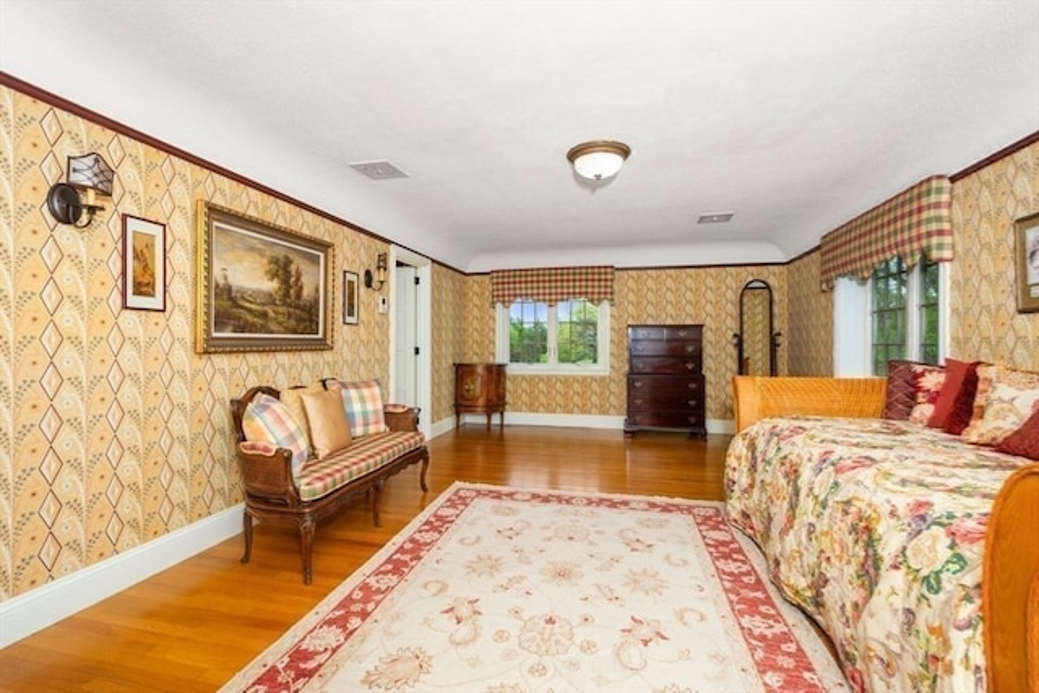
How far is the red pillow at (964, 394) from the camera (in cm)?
236.7
